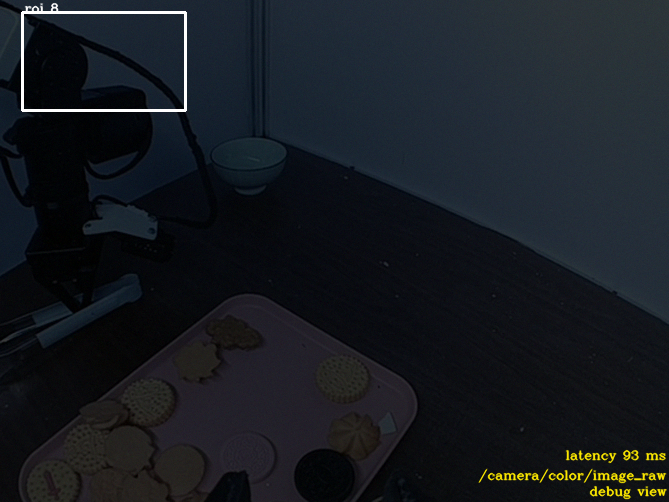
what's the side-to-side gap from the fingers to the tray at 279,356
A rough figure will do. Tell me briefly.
Best guess: 3 cm to the left.

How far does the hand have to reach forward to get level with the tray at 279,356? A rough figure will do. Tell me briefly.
Roughly 26 cm ahead of the tips.

